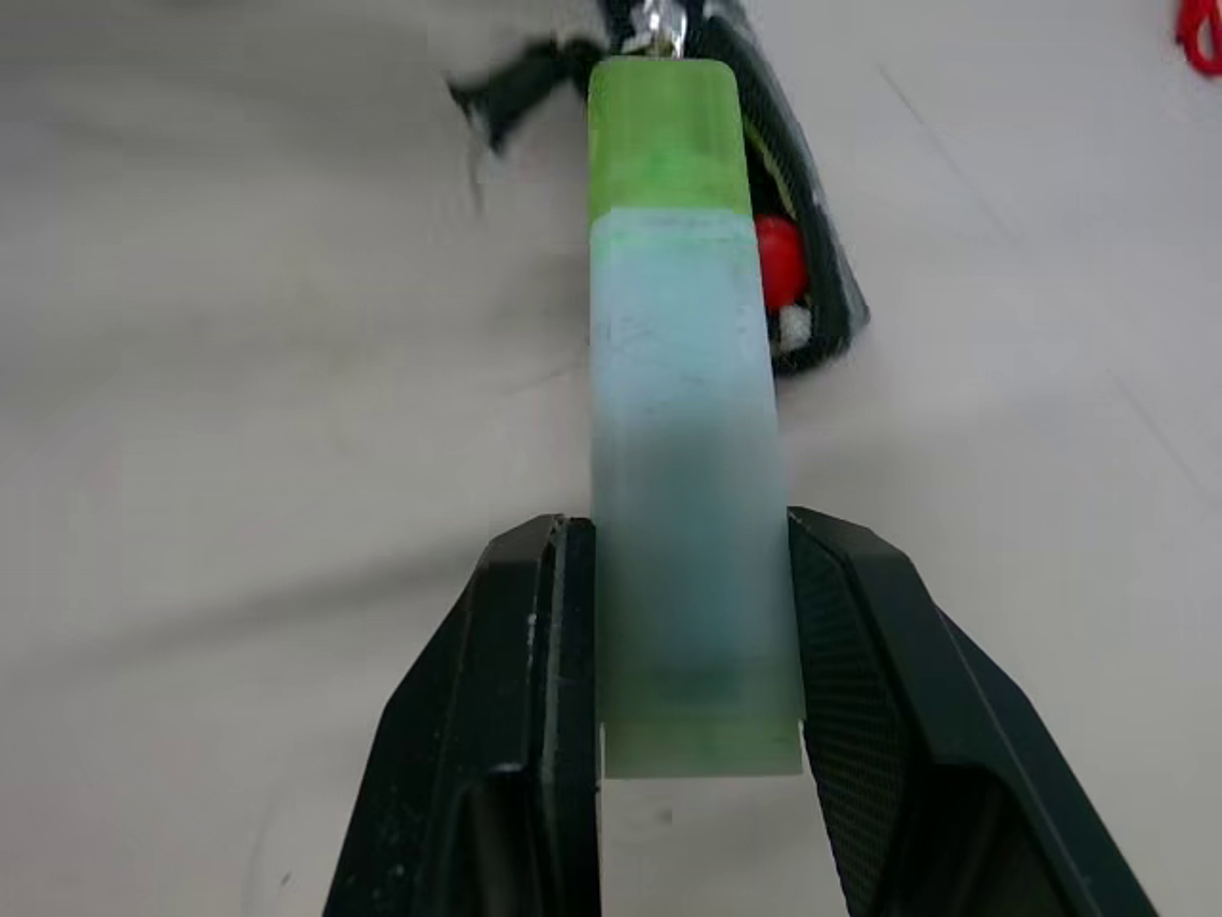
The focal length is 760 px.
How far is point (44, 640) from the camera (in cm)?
15.1
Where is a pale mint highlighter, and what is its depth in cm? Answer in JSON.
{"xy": [697, 631], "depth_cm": 8.5}
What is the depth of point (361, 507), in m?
0.18
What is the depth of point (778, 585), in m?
0.09
